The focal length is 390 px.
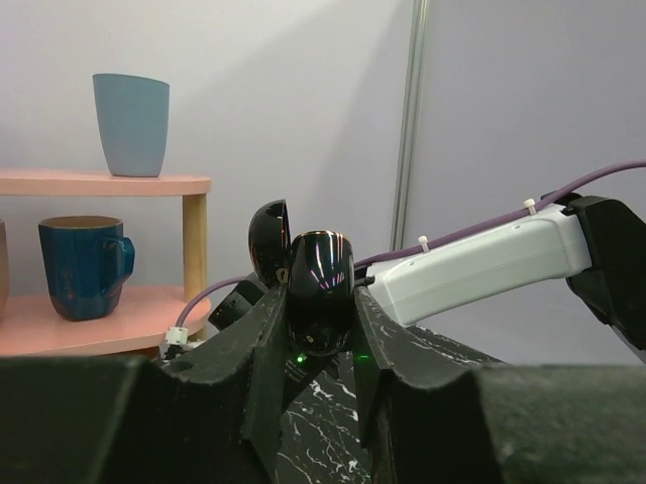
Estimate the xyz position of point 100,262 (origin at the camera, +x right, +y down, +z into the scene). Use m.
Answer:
(-0.248, 0.019, 0.433)

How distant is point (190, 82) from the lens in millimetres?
688

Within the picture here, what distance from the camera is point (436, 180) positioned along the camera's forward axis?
3.261 feet

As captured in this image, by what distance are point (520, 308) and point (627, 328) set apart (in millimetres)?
584

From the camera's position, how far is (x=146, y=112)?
0.42m

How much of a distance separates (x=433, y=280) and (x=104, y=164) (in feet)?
1.83

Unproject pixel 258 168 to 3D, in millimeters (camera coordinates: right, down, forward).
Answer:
(-134, -158, 808)

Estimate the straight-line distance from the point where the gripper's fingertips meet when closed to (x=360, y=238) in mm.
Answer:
892

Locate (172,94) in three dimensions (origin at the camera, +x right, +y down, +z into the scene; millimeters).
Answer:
(-262, -261, 673)

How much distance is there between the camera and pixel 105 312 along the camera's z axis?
0.46m

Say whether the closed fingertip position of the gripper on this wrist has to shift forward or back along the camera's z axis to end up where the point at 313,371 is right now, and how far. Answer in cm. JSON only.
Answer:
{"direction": "forward", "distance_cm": 22.0}

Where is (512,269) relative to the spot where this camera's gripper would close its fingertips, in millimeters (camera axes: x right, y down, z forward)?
(159, 1, 178)

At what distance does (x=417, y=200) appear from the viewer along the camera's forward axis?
104.5cm

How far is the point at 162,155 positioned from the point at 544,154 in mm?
716

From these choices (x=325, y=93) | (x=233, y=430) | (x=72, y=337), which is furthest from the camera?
(x=325, y=93)

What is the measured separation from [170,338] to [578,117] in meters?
0.79

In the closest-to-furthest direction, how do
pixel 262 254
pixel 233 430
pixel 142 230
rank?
pixel 233 430
pixel 262 254
pixel 142 230

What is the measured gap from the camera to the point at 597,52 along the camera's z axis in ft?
2.29

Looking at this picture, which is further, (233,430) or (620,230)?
(620,230)

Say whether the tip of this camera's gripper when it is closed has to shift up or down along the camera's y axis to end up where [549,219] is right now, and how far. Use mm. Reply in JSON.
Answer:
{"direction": "up", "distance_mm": 41}

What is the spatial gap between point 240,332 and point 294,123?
0.79 m

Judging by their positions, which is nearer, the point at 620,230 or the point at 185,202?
the point at 620,230

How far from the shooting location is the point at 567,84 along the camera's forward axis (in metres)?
0.74

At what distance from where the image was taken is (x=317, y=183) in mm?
908

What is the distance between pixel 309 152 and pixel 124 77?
0.51 meters

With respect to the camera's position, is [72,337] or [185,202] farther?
[185,202]

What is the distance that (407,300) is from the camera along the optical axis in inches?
13.69
